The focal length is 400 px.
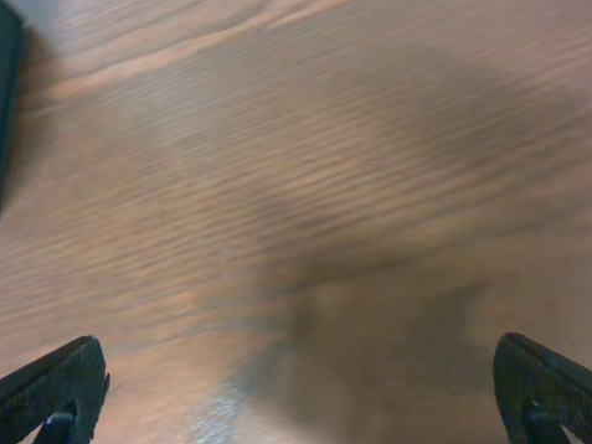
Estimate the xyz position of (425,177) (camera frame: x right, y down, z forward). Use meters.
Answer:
(0.058, -0.020, 0.181)

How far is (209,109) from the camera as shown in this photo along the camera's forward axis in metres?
0.23

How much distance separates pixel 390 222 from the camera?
176 millimetres

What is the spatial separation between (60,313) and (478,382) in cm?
18.8

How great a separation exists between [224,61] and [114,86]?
0.07 meters

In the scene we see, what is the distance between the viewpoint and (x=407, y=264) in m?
0.17

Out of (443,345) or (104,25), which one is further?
(104,25)

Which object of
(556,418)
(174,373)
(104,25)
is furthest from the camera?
(104,25)

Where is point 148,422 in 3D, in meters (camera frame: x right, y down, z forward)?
(-0.061, 0.083, 0.164)

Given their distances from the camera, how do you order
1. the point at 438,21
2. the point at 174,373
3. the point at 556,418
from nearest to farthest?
1. the point at 556,418
2. the point at 174,373
3. the point at 438,21

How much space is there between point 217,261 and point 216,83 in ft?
0.36

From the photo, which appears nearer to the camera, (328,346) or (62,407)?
(62,407)

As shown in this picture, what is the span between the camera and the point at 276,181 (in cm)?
19.7

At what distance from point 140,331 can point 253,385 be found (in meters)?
0.06

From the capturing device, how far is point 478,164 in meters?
0.18

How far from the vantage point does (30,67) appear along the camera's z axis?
11.07 inches

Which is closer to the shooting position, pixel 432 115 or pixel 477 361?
pixel 477 361

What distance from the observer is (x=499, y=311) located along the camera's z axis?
152 mm

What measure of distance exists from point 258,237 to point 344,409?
0.08 m

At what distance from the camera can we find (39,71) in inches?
10.89

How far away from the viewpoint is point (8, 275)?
211mm

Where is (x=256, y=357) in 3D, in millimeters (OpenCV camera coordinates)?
(-16, 56, 166)

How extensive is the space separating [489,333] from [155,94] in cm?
21.6
